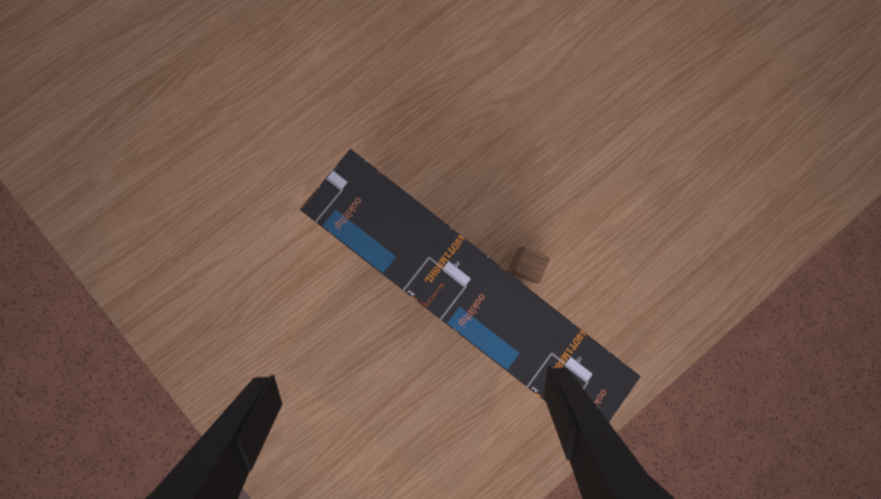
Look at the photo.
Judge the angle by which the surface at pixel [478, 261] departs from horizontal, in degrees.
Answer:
about 0 degrees
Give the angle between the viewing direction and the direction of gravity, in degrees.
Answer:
about 5 degrees
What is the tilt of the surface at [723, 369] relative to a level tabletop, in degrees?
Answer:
about 0 degrees
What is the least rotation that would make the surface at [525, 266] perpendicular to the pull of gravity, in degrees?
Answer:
about 0 degrees
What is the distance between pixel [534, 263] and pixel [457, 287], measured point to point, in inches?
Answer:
about 9.1 inches
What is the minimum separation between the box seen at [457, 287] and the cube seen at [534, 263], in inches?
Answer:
about 1.4 inches
